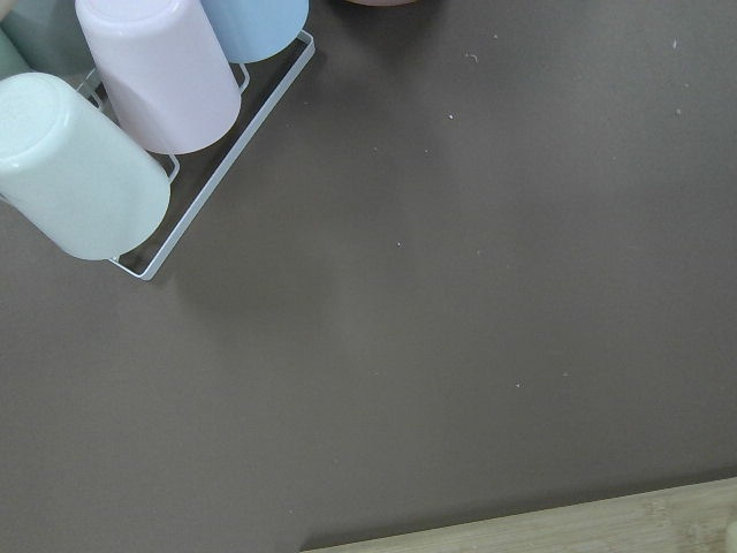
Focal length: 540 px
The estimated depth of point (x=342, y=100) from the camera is 16.5 inches.
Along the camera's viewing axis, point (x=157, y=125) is 11.6 inches out.
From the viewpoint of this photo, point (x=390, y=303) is 15.4 inches away.
